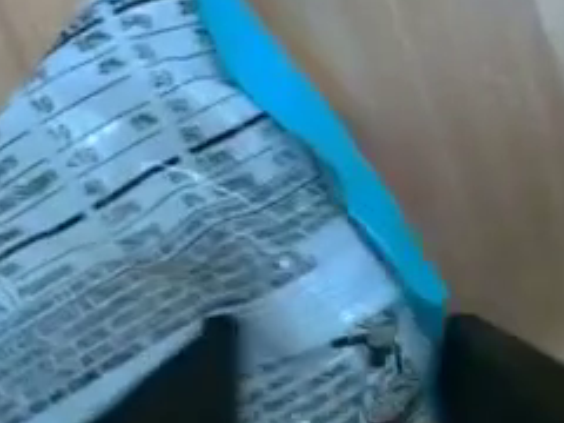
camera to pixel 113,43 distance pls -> 11.5 centimetres
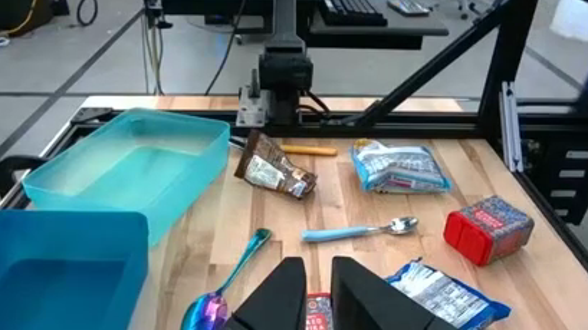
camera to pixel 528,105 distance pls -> 91.6 centimetres
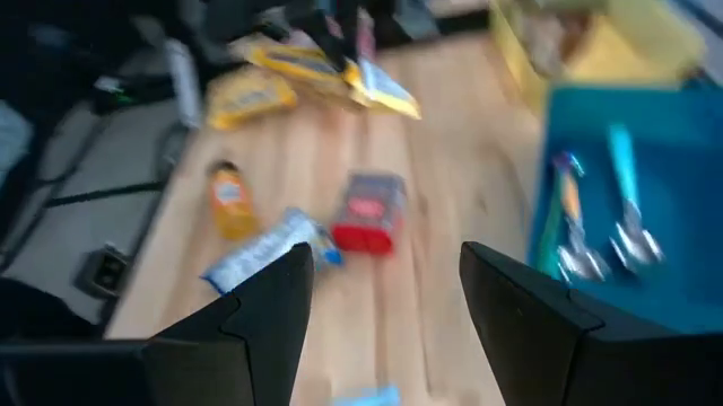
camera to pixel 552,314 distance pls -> 6.9 centimetres
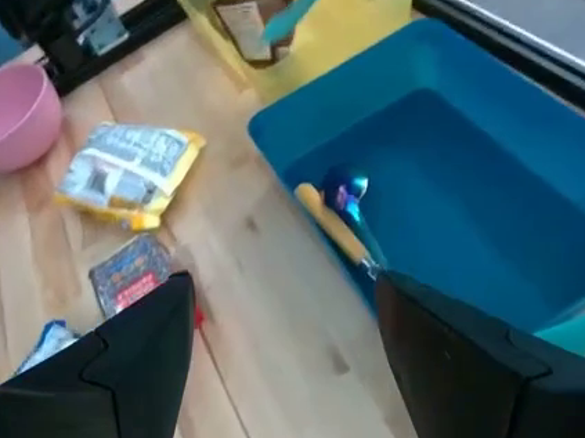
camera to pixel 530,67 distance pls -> 41.1 centimetres
